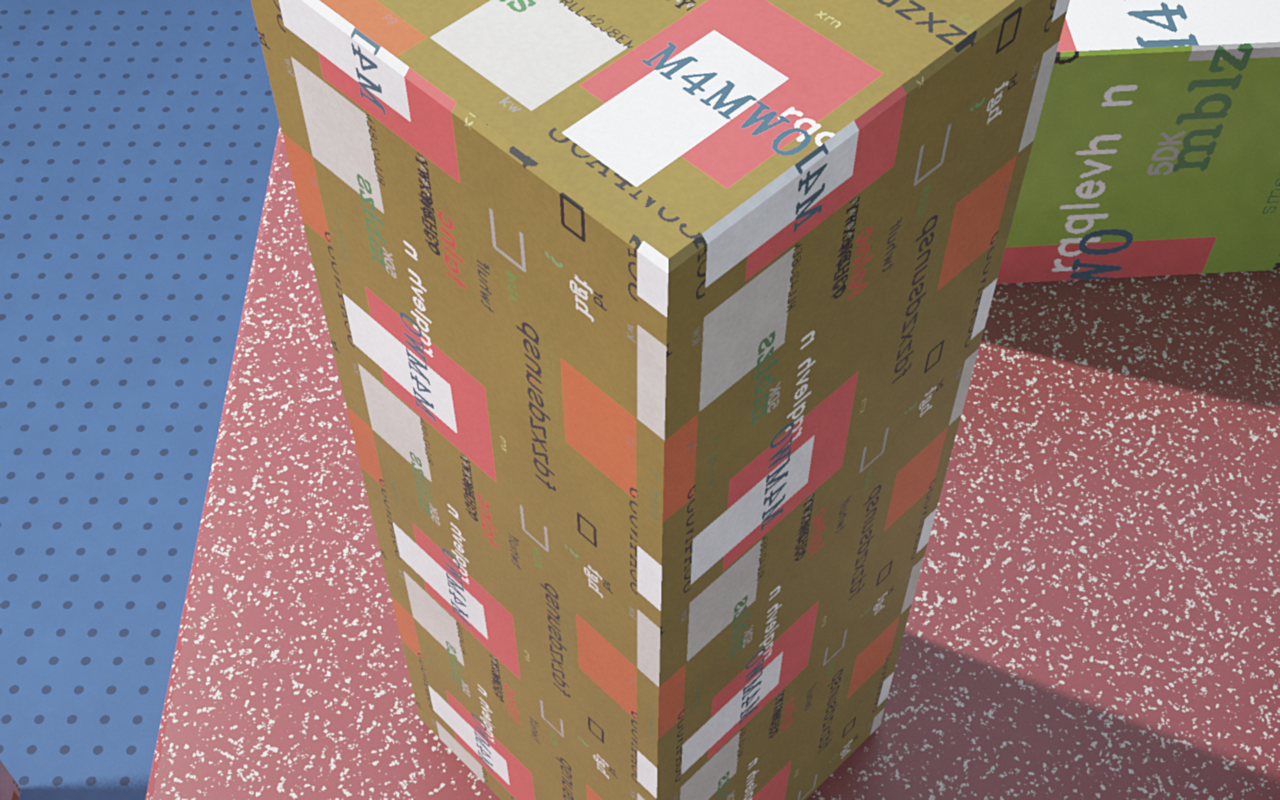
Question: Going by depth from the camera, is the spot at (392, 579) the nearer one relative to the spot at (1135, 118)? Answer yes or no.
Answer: yes

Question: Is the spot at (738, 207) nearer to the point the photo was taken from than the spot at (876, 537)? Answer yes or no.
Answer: yes

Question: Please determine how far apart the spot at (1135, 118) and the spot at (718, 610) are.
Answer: Somewhere around 19.9 centimeters.

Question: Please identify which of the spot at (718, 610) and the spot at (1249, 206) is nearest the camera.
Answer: The spot at (718, 610), by the look of it.

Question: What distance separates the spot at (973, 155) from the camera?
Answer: 19.5 centimeters, roughly.

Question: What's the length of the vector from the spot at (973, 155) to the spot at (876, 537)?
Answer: Best guess: 8.1 centimeters.

